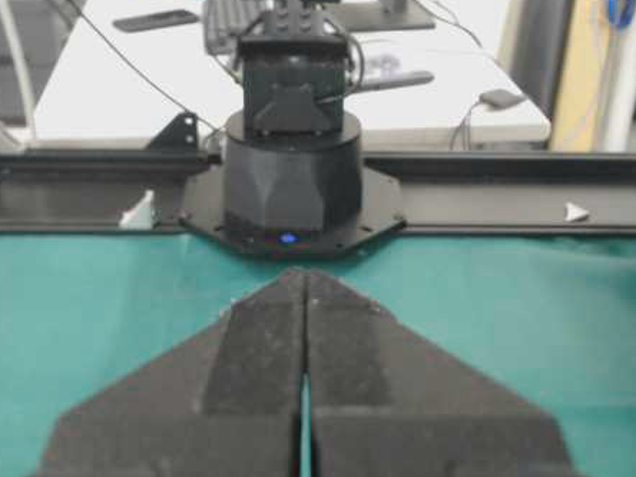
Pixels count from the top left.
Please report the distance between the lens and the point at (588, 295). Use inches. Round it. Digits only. 29
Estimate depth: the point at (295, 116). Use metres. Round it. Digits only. 0.75
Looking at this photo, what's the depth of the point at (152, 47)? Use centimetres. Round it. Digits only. 134
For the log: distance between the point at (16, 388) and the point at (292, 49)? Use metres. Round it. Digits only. 0.32
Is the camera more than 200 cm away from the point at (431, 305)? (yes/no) No
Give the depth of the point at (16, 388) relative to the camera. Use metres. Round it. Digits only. 0.61
